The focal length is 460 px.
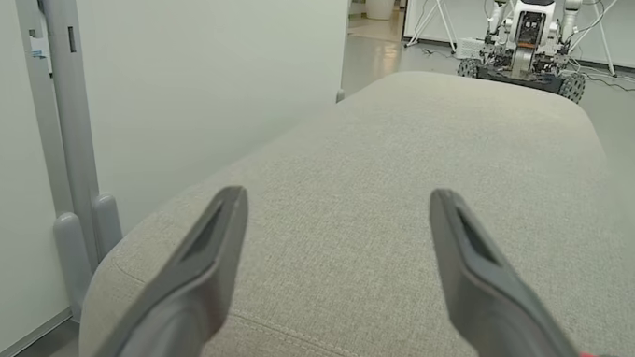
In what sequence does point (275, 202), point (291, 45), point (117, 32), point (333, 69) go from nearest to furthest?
1. point (275, 202)
2. point (117, 32)
3. point (291, 45)
4. point (333, 69)

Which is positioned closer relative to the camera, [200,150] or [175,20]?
[175,20]

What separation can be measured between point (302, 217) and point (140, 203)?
46.7 cm

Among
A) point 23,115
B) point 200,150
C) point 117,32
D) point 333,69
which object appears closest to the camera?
point 23,115

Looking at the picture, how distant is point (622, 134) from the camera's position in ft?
7.086

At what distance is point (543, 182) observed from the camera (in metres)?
0.579

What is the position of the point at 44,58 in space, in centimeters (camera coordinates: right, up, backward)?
(-35.9, 15.9, -60.0)

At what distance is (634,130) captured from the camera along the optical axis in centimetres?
222.2

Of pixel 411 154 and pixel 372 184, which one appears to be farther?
pixel 411 154

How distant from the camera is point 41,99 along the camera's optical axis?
609 millimetres

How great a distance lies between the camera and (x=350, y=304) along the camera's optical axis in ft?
1.224

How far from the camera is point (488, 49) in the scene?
2368 millimetres

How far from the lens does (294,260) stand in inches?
16.25

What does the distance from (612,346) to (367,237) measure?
215 mm

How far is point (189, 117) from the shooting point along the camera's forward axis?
0.884 meters

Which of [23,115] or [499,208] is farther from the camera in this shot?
[23,115]

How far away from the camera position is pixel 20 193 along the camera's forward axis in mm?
608

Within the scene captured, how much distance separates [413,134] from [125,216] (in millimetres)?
509

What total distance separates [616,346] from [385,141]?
1.274ft

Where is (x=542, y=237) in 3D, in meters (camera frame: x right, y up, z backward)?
(0.228, -0.060, -0.456)

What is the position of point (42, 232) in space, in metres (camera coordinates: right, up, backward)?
(-0.391, -0.076, -0.652)

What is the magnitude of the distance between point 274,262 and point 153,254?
0.392ft

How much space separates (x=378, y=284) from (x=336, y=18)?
45.19 inches
